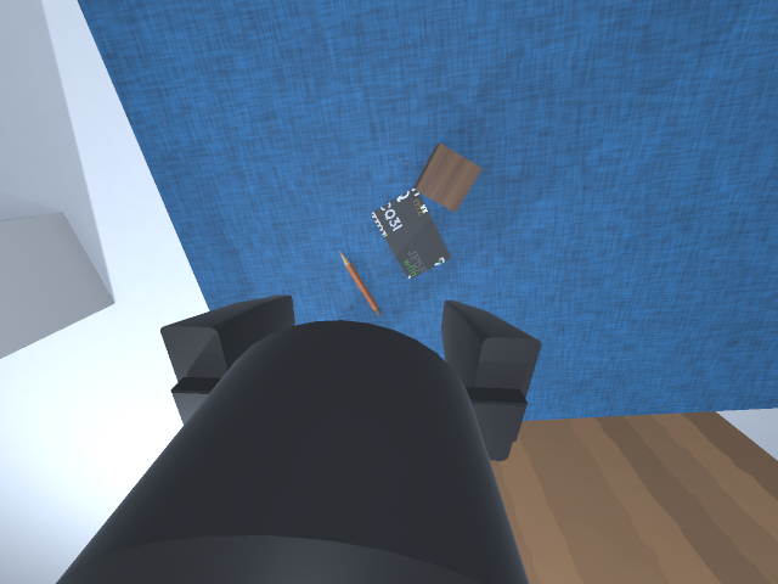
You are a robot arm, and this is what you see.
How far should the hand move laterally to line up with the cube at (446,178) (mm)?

57 millimetres right

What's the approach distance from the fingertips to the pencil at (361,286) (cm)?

18.8 centimetres

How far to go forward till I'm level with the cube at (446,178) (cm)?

15.2 centimetres

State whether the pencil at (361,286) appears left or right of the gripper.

left

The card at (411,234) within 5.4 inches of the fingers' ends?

no

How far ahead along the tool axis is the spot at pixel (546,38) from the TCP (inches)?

7.5 inches

